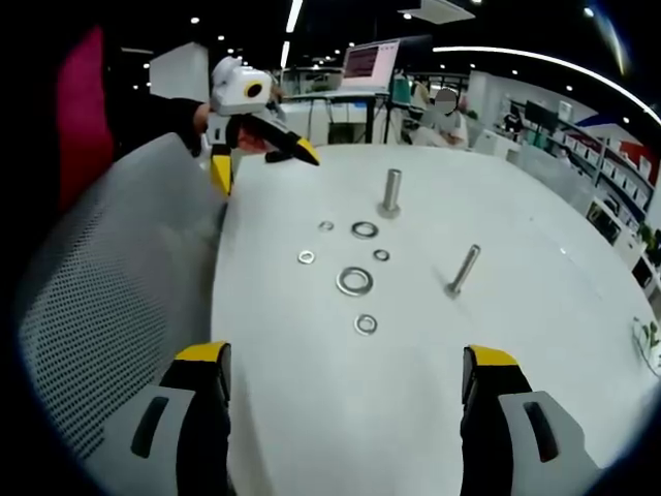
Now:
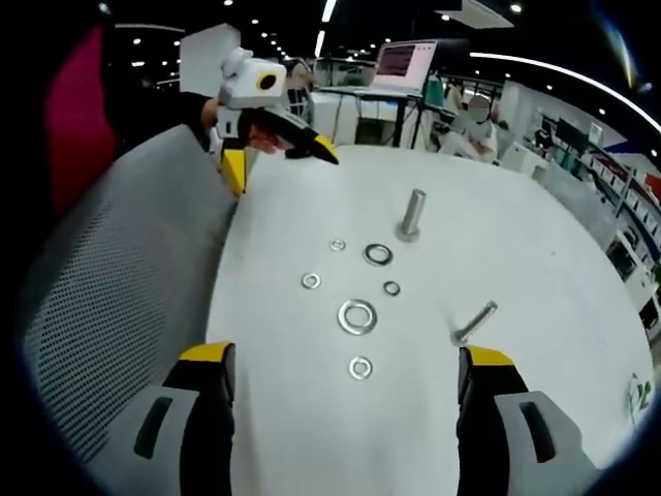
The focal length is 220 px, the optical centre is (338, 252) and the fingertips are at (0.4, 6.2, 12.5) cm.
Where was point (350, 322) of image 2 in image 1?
[347, 286]
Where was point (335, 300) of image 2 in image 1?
[330, 270]
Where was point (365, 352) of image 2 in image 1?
[366, 311]
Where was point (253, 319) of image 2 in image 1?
[255, 297]
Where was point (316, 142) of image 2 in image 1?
[298, 145]
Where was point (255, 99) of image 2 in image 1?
[243, 106]
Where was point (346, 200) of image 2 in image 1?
[329, 190]
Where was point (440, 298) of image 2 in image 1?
[427, 259]
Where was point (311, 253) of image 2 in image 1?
[303, 235]
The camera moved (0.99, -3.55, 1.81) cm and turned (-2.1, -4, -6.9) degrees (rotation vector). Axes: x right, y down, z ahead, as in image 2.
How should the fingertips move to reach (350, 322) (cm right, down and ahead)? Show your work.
Same point in image 1: (347, 286)
Lens distortion: small
With the camera's turn undone = (347, 286) rotated by (2.1, 4, 6.9) degrees = (359, 280)
Parallax in y = 280 − 322 = -42 px
Pixels from centre = 280 − 252 = 28 px
Depth = (focal length × move down − pixels from centre × move ahead) / parallax = (220 × (-3.55) − 28 × 1.81) / (-42) = (-781 − 50.68) / (-42) = -831.68 / (-42) = 19.8 cm
Right of the camera ≈ 1.1 cm
Down from the camera ≈ 6.5 cm
From the fingertips = (right, down, depth) − fingertips = (1.1, 6.5, 19.8) − (0.4, 6.2, 12.5) = (0.7, 0.3, 7.3) cm
Between the fingers? no
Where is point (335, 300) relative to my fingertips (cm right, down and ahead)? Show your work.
Same point in image 1: (330, 270)
Lens distortion: small
With the camera's turn undone = (330, 270) rotated by (2.1, 4, 6.9) degrees = (344, 262)
Parallax in y = 262 − 300 = -38 px
Pixels from centre = 262 − 252 = 10 px
Depth = (focal length × move down − pixels from centre × move ahead) / parallax = (220 × (-3.55) − 10 × 1.81) / (-38) = (-781 − 18.1) / (-38) = -799.1 / (-38) = 21.0 cm
Right of the camera = (x − centre x) × depth / focal length = (335 − 338) × 21.0 / 220 = -0.3 cm
Down from the camera = (y − centre y) × depth / focal length = (300 − 252) × 21.0 / 220 = 4.6 cm
From the fingertips = (right, down, depth) − fingertips = (-0.3, 4.6, 21.0) − (0.4, 6.2, 12.5) = (-0.7, -1.6, 8.5) cm
Between the fingers? no
